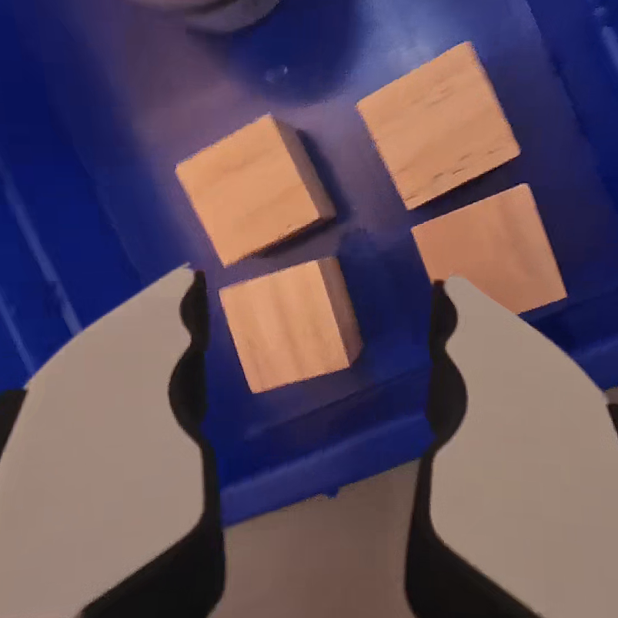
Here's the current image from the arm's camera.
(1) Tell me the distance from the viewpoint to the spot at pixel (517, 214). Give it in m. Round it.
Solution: About 0.20 m.
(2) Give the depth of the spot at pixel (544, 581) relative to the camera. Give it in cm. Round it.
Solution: About 7 cm.
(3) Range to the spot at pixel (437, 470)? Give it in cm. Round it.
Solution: About 8 cm.
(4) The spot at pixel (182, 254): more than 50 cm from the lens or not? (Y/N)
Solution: N.
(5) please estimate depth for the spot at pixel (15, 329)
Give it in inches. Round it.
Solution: About 8 in.
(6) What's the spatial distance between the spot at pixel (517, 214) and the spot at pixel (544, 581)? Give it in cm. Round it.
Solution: About 15 cm.
